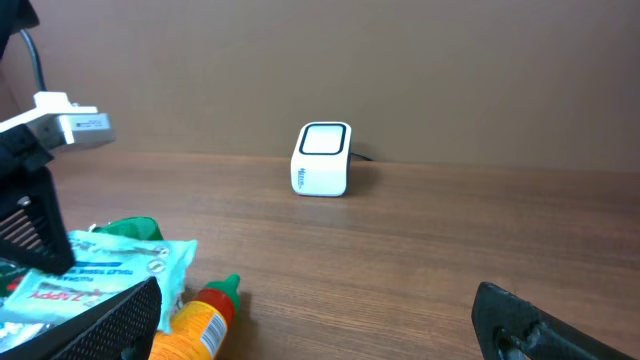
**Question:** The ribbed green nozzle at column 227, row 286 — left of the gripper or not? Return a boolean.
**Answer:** True

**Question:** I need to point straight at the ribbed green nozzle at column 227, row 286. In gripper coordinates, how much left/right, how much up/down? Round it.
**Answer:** Left by 9 centimetres / down by 16 centimetres.

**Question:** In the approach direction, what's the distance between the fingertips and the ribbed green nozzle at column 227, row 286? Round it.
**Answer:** About 17 centimetres.

